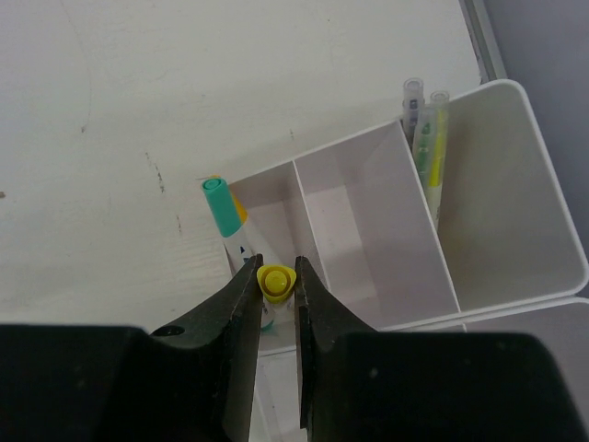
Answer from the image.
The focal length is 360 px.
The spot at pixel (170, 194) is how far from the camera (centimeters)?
26.6 centimeters
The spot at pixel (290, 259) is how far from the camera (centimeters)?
26.7 centimeters
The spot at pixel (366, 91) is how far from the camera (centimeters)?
29.2 centimeters
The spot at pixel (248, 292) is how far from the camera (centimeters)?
10.4 centimeters
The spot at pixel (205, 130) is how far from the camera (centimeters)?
27.5 centimeters
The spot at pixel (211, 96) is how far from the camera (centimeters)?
27.9 centimeters
